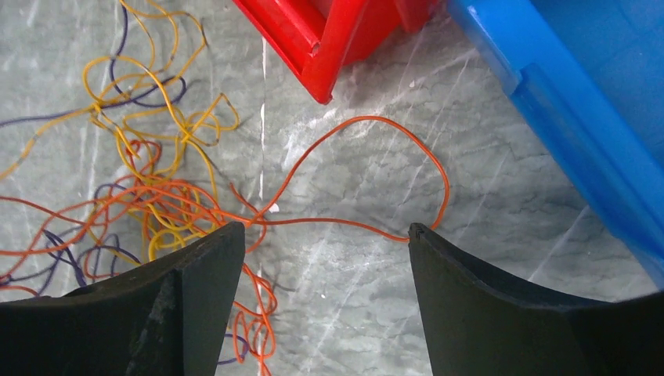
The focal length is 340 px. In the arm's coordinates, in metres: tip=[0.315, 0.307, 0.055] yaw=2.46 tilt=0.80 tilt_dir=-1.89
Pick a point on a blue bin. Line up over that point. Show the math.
Blue bin: at (575, 62)
Where the gripper would land: (355, 210)
Gap right in the picture ≈ 0.087 m
Gap up in the picture ≈ 0.061 m
Picture right, in the arm's axes = (cos(yaw), sin(yaw)) = (cos(2.46), sin(2.46)) = (-0.777, 0.630)
Picture up, in the arm's axes = (-sin(yaw), cos(yaw)) = (-0.630, -0.777)
Move = gap right × picture right + gap up × picture up = 0.087 × (-0.777, 0.630) + 0.061 × (-0.630, -0.777) = (-0.106, 0.007) m
Goal = tip + move = (0.315, 0.307) + (-0.106, 0.007) = (0.209, 0.314) m
Length of the move = √((-0.106)² + 0.007²) = 0.106 m
Lined up before the move (within 0.02 m)? 0.106 ≥ 0.02, so no
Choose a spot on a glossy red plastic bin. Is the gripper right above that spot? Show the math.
Glossy red plastic bin: at (323, 34)
Where the gripper would land: (355, 210)
Gap right in the picture ≈ 0.008 m (measured in the arm's xy plane; from this camera angle, the point appears left of the landing spot)
Gap up in the picture ≈ 0.076 m
Picture right, in the arm's axes = (cos(yaw), sin(yaw)) = (cos(2.46), sin(2.46)) = (-0.777, 0.630)
Picture up, in the arm's axes = (-sin(yaw), cos(yaw)) = (-0.630, -0.777)
Move = gap right × picture right + gap up × picture up = 0.008 × (-0.777, 0.630) + 0.076 × (-0.630, -0.777) = (-0.054, -0.054) m
Goal = tip + move = (0.315, 0.307) + (-0.054, -0.054) = (0.261, 0.253) m
Length of the move = √((-0.054)² + (-0.054)²) = 0.076 m
Lined up (within 0.02 m)? 0.076 ≥ 0.02, so no
